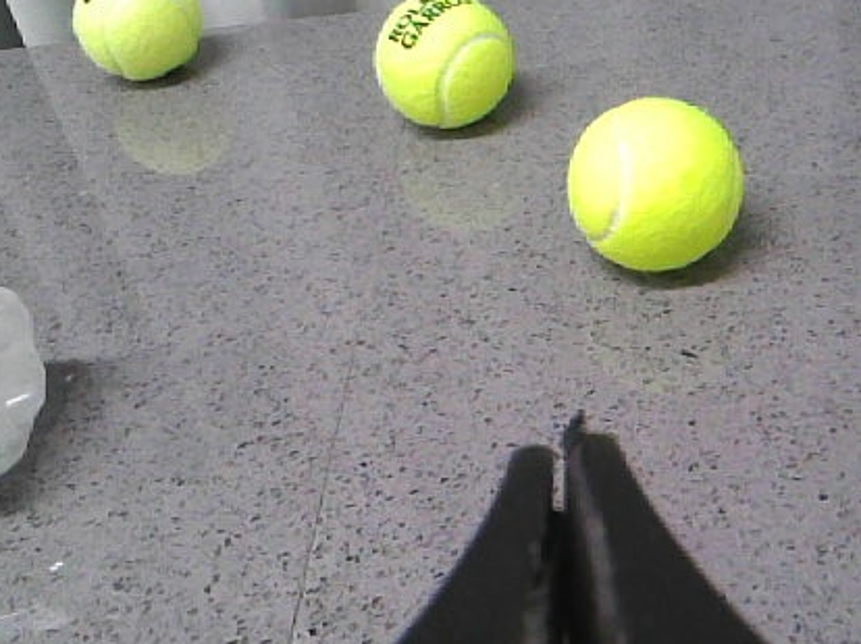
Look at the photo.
The way the Wilson tennis ball at x=444, y=55 must go, vertically in the frame, to land at the plain yellow-green ball at x=658, y=167 is down.
If the robot picked up the Wilson tennis ball at x=444, y=55, it would carry it to the plain yellow-green ball at x=658, y=167 by moving it to the right in the frame.
